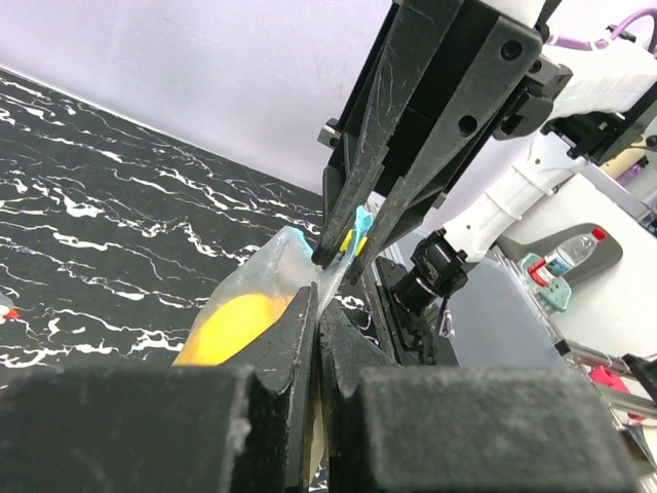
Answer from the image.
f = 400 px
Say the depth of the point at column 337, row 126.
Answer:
Approx. 8.8 in
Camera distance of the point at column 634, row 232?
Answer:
Approx. 83.6 in
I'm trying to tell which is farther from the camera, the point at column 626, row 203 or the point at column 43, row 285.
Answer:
The point at column 626, row 203
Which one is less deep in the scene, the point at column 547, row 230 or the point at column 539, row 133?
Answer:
The point at column 539, row 133
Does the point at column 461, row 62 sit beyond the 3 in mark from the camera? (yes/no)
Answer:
Yes
